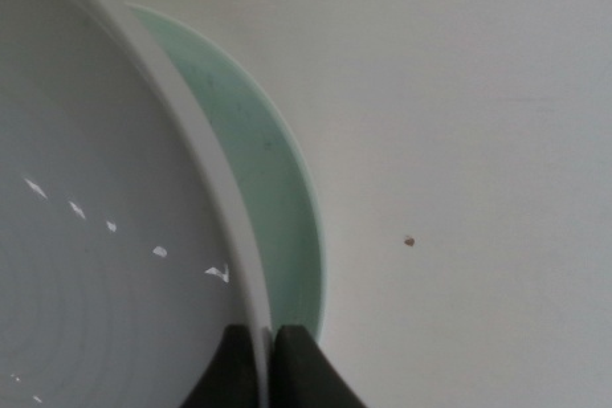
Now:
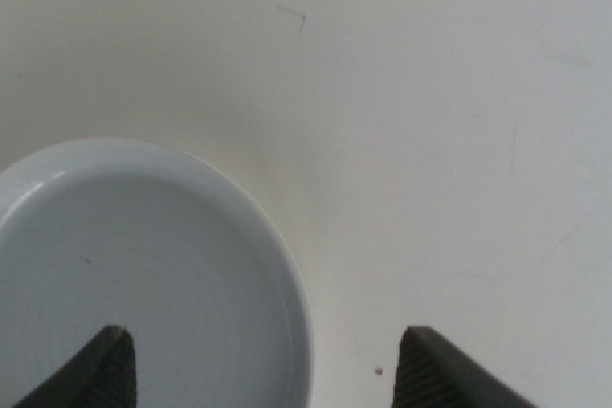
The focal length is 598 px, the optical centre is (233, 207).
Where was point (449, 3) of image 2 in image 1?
out of view
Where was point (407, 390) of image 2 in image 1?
on the gripper
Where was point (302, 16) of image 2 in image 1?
out of view
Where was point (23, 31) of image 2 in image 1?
out of view
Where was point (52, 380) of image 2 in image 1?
on the gripper
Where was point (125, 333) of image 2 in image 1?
on the gripper
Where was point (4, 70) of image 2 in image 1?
out of view
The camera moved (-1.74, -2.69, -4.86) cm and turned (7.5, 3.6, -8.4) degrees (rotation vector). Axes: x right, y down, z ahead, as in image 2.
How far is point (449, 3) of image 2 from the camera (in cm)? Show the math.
Same point in image 1: out of view, so can't triangulate
Estimated depth: about 25.9 cm
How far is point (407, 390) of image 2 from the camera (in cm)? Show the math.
Same point in image 1: it moves with the camera, so can't triangulate
Estimated depth: about 11.1 cm
